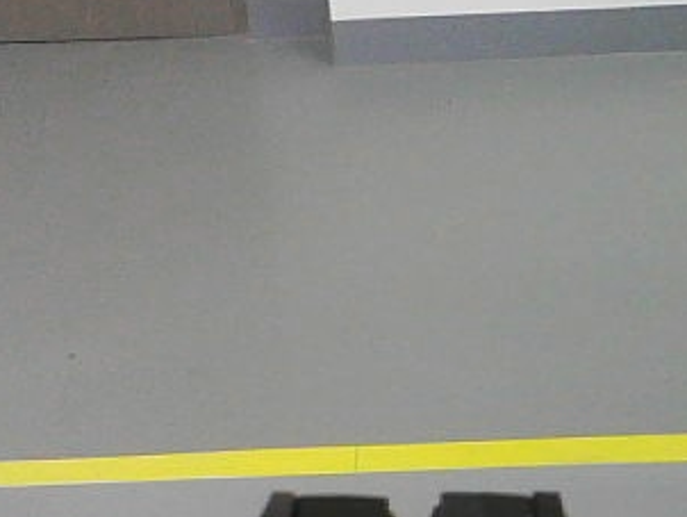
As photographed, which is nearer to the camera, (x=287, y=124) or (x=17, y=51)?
(x=287, y=124)

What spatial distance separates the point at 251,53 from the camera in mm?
2809

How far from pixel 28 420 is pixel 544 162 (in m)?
1.079

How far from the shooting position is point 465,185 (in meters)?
2.113

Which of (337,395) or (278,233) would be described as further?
(278,233)

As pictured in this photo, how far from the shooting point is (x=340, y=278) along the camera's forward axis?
1.863 meters

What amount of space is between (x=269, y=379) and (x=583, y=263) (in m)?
0.569

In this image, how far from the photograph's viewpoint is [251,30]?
2.906 meters

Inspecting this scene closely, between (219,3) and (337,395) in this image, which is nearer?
(337,395)

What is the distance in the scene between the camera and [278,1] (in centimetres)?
285.7

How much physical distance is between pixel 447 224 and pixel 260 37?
3.671ft

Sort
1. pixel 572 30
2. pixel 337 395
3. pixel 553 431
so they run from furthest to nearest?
1. pixel 572 30
2. pixel 337 395
3. pixel 553 431

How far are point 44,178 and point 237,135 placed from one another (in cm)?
39.7

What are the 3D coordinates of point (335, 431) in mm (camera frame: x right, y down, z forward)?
(-11, 235, 1520)

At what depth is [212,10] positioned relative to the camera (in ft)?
9.494

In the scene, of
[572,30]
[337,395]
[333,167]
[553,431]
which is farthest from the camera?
[572,30]

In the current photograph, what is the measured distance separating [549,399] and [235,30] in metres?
1.690

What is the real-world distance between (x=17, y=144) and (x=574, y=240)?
123.4 cm

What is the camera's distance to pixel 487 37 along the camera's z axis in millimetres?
2637

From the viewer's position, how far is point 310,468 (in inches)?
57.63

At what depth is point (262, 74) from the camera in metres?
2.680

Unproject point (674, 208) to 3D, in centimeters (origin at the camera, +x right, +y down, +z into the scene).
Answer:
(58.8, -8.9, 196.6)

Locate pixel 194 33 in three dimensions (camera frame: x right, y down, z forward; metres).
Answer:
(-0.380, -0.577, 2.928)
